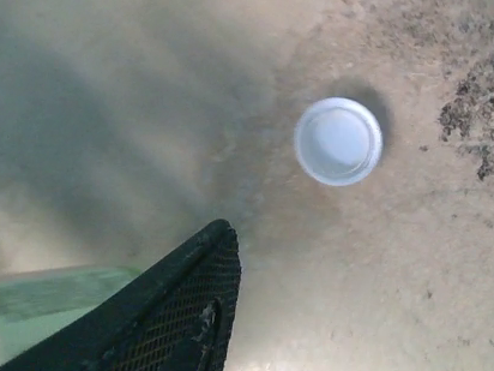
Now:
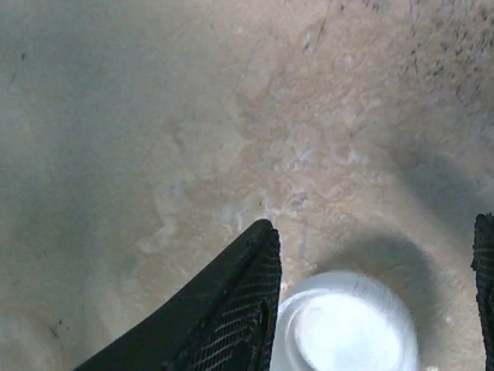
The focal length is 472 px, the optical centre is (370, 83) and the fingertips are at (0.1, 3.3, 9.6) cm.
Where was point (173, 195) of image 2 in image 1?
[234, 127]
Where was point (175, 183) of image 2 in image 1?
[235, 120]
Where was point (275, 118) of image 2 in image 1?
[293, 78]
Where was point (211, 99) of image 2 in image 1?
[256, 72]
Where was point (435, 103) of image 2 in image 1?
[380, 62]
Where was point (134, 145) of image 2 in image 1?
[210, 102]
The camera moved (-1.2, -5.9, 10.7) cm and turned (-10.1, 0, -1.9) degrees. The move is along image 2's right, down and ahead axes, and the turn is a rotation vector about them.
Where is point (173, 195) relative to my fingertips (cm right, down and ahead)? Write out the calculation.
Match in image 1: (234, 127)
Lens distortion: small
Without the rotation = (234, 127) rotated by (10.1, 0, 1.9) degrees = (234, 39)
Disparity in y = 39 - 195 = -156 px
Pixels from centre = 39 - 83 = -44 px
Depth = (focal length × move down - pixels from centre × move ahead) / disparity = (472 × (-5.9) - (-44) × 10.7) / (-156) = (-2784.8 - (-470.8)) / (-156) = -2314 / (-156) = 14.8 cm
Right of the camera = (x - centre x) × depth / focal length = (173 - 370) × 14.8 / 472 = -6.2 cm
Down from the camera = (y - centre y) × depth / focal length = (195 - 83) × 14.8 / 472 = 3.5 cm
Offset = (right, down, depth) - fingertips = (-6.2, 3.5, 14.8) - (0.1, 3.3, 9.6) = (-6.3, 0.2, 5.2) cm
Would closing now pinch that exact spot? no
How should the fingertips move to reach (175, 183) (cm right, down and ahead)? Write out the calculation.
Match in image 1: (235, 120)
Lens distortion: small
Without the rotation = (235, 120) rotated by (10.1, 0, 1.9) degrees = (235, 32)
Disparity in y = 32 - 183 = -151 px
Pixels from centre = 32 - 83 = -51 px
Depth = (focal length × move down - pixels from centre × move ahead) / disparity = (472 × (-5.9) - (-51) × 10.7) / (-151) = (-2784.8 - (-545.7)) / (-151) = -2239.1 / (-151) = 14.8 cm
Right of the camera = (x - centre x) × depth / focal length = (175 - 370) × 14.8 / 472 = -6.1 cm
Down from the camera = (y - centre y) × depth / focal length = (183 - 83) × 14.8 / 472 = 3.1 cm
Offset = (right, down, depth) - fingertips = (-6.1, 3.1, 14.8) - (0.1, 3.3, 9.6) = (-6.2, -0.2, 5.2) cm
Would closing now pinch that exact spot? no
